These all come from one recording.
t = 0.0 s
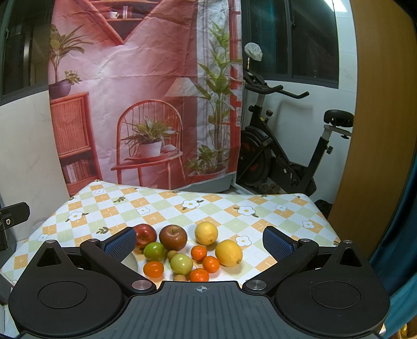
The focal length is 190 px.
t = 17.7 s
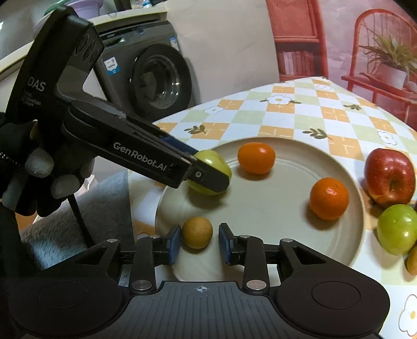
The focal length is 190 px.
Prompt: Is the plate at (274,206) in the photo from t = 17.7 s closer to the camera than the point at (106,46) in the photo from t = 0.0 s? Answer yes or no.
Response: yes

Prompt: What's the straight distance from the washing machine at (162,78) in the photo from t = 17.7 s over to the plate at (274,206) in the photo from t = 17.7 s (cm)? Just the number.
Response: 114.1

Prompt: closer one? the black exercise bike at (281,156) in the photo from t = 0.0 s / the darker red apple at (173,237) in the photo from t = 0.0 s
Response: darker red apple

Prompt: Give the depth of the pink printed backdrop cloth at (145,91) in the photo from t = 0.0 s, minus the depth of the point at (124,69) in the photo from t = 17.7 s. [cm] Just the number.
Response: 18.6

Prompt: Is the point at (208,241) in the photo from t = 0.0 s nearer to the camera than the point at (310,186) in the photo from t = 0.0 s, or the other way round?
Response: point at (208,241) in the photo from t = 0.0 s

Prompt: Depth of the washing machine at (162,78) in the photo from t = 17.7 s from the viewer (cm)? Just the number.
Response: 106.1

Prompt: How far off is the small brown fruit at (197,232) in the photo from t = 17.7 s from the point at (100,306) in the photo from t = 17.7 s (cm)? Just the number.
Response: 9.9

